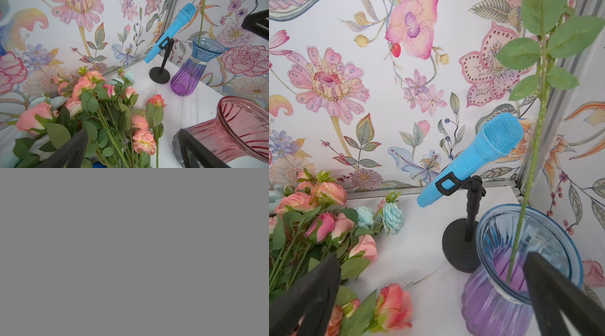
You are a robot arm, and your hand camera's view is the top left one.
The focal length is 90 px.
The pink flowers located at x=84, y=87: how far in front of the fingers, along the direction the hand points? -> 17.9cm
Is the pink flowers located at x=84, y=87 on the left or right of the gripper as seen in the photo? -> left
